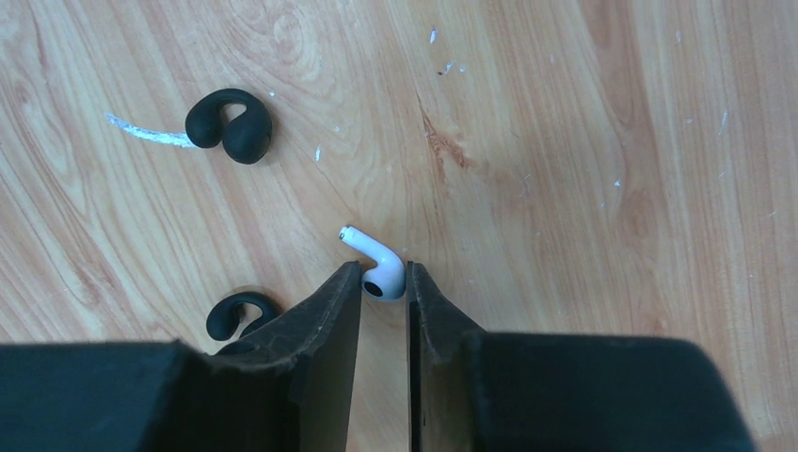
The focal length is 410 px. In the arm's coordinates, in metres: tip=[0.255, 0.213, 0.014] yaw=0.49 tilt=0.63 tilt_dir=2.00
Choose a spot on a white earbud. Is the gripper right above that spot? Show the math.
White earbud: at (375, 258)
Going straight down, the gripper lands at: (378, 272)
Offset right in the image: about -0.002 m
Offset up in the image: about 0.005 m
Image right, in the arm's axes = (cos(yaw), sin(yaw)) = (cos(0.49), sin(0.49)) = (0.882, 0.471)
Image up, in the arm's axes = (-sin(yaw), cos(yaw)) = (-0.471, 0.882)
Move = offset right * image right + offset up * image up = -0.002 * (0.882, 0.471) + 0.005 * (-0.471, 0.882) = (-0.004, 0.003) m
Goal = tip + move = (0.255, 0.213) + (-0.004, 0.003) = (0.251, 0.216) m
Distance to move = sqrt((-0.004)^2 + 0.003^2) = 0.005 m
Lined up (within 0.02 m)? 0.005 < 0.02, so yes
